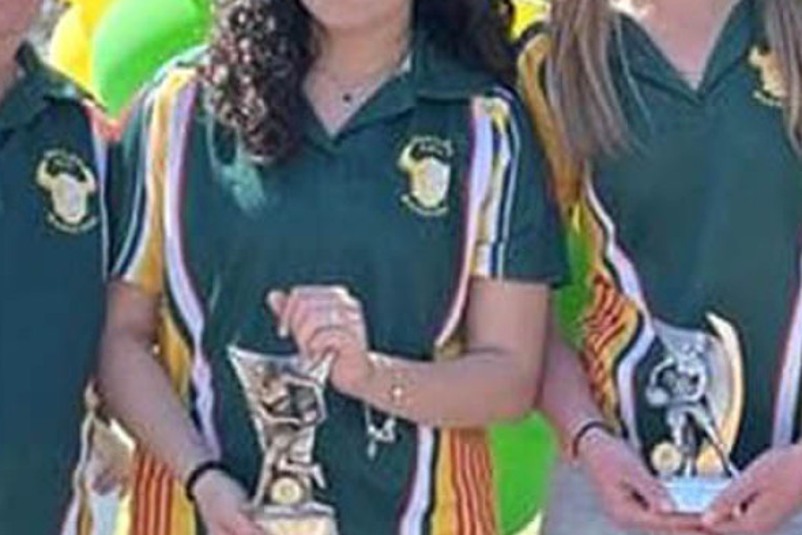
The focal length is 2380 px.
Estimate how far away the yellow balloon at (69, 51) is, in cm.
355.7
